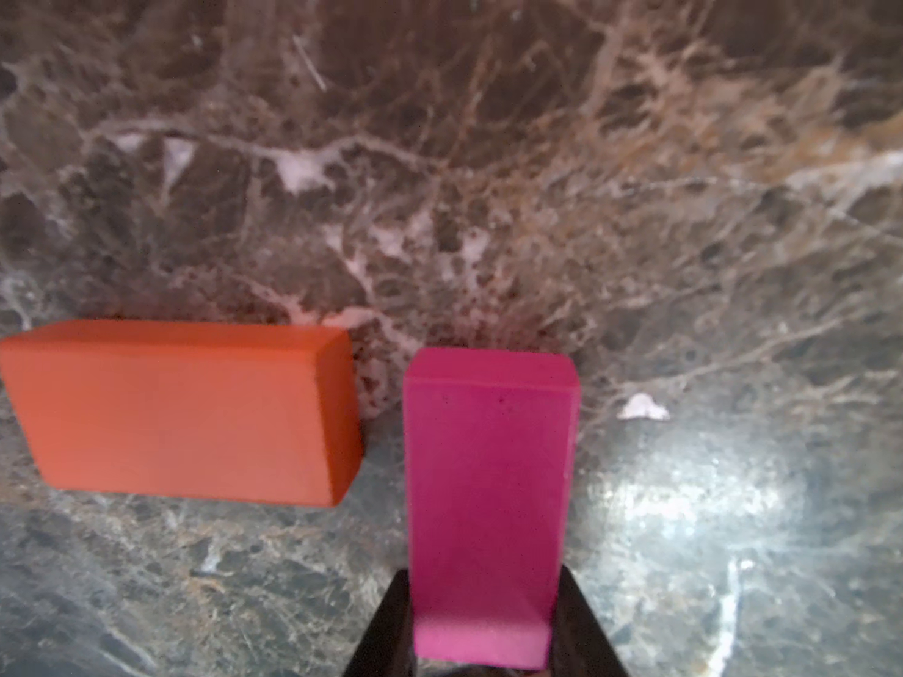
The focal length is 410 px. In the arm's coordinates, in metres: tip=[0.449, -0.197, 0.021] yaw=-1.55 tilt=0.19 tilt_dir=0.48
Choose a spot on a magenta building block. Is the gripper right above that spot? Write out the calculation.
Magenta building block: pixel (488, 483)
Spot straight below the gripper: (481, 587)
Offset right in the picture ~ 0.002 m
Offset up in the picture ~ 0.036 m
Picture right, in the arm's axes = (cos(yaw), sin(yaw)) = (cos(-1.55), sin(-1.55)) = (0.021, -1.000)
Picture up, in the arm's axes = (-sin(yaw), cos(yaw)) = (1.000, 0.021)
Move = offset right * picture right + offset up * picture up = 0.002 * (0.021, -1.000) + 0.036 * (1.000, 0.021) = (0.036, -0.001) m
Goal = tip + move = (0.449, -0.197) + (0.036, -0.001) = (0.485, -0.198) m
Distance to move = sqrt(0.036**2 + (-0.001)**2) = 0.036 m
Lined up (within 0.02 m)? 0.036 >= 0.02, so no
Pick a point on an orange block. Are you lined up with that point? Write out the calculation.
Orange block: pixel (177, 412)
Spot straight below the gripper: (481, 587)
Offset right in the picture ~ -0.053 m
Offset up in the picture ~ 0.046 m
Picture right, in the arm's axes = (cos(yaw), sin(yaw)) = (cos(-1.55), sin(-1.55)) = (0.021, -1.000)
Picture up, in the arm's axes = (-sin(yaw), cos(yaw)) = (1.000, 0.021)
Move = offset right * picture right + offset up * picture up = -0.053 * (0.021, -1.000) + 0.046 * (1.000, 0.021) = (0.045, 0.054) m
Goal = tip + move = (0.449, -0.197) + (0.045, 0.054) = (0.494, -0.143) m
Distance to move = sqrt(0.045**2 + 0.054**2) = 0.070 m
Lined up (within 0.02 m)? 0.070 >= 0.02, so no
